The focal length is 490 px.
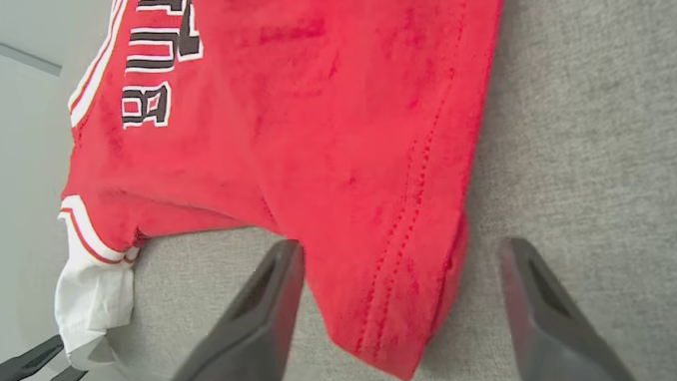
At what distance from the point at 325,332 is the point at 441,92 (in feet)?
0.295

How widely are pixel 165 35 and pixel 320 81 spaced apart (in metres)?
0.137

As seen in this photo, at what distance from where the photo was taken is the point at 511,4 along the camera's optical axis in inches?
5.19

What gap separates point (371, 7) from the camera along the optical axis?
15.4 centimetres

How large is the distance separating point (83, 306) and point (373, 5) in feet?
0.835

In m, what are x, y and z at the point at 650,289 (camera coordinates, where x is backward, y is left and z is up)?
(-0.097, -0.066, -0.021)

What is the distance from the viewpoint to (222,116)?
8.63 inches

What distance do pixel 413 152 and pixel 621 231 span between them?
0.059 m

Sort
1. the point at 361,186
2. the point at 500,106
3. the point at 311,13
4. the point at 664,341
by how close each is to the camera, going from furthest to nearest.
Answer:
the point at 311,13
the point at 361,186
the point at 500,106
the point at 664,341

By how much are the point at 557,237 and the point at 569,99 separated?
34 mm

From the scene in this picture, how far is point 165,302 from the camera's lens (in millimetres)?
275

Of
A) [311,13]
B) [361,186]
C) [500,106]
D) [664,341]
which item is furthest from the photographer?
[311,13]

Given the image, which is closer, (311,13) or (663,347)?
(663,347)

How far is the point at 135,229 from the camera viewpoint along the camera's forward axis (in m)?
0.288

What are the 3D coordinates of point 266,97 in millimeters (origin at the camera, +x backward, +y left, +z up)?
(-187, 26, 34)

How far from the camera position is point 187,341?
254 mm

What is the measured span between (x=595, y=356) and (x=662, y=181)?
0.159ft

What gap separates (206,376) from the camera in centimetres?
7.4

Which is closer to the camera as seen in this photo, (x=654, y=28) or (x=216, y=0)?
(x=654, y=28)

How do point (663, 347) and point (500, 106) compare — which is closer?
point (663, 347)

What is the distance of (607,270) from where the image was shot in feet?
0.342

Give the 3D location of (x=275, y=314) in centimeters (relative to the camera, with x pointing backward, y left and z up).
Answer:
(-8.7, 1.1, -2.2)

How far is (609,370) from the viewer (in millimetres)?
68
